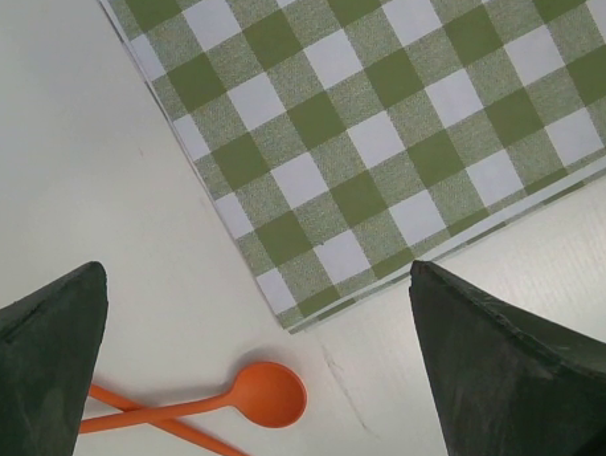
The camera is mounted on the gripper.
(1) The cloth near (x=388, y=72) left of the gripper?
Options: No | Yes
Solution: No
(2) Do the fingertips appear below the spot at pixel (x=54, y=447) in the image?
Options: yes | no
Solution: no
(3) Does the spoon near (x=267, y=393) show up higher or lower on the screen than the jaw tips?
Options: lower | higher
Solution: lower
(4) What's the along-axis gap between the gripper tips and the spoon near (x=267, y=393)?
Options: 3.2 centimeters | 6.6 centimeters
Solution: 3.2 centimeters
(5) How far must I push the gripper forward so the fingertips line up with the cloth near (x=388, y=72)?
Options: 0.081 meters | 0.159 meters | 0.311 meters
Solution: 0.159 meters
